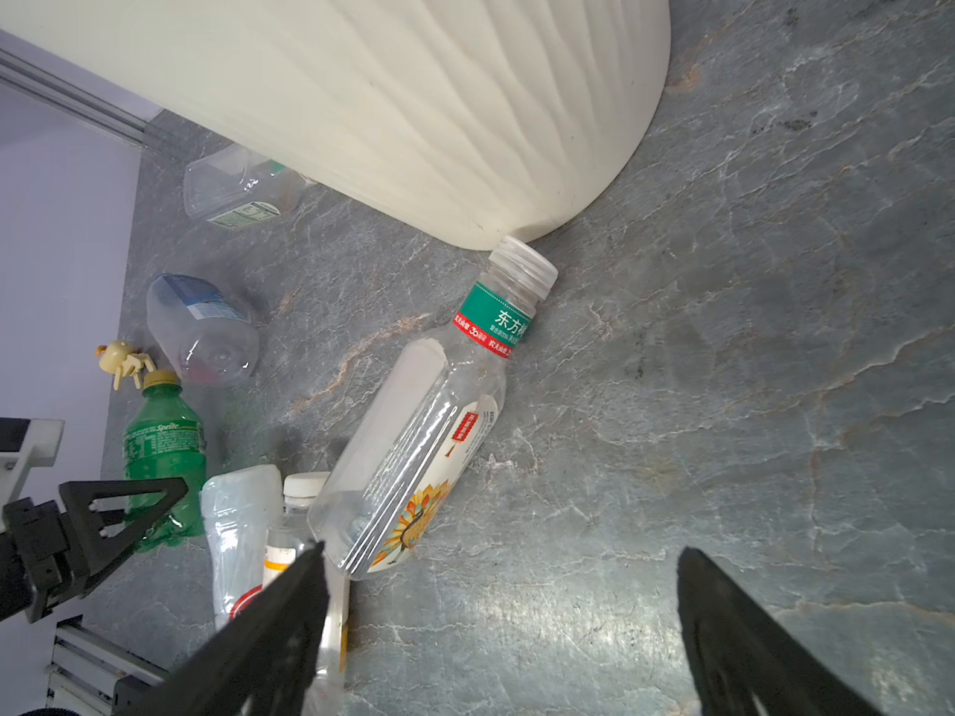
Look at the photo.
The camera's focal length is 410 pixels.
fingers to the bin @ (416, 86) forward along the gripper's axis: 4.0 inches
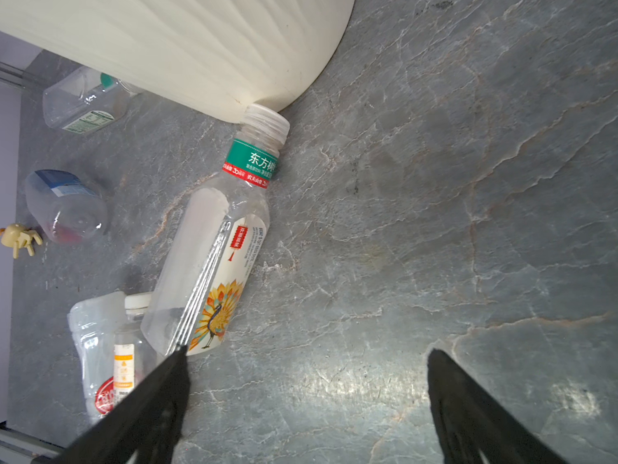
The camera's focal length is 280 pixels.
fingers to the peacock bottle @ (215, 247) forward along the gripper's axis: 4.7 inches
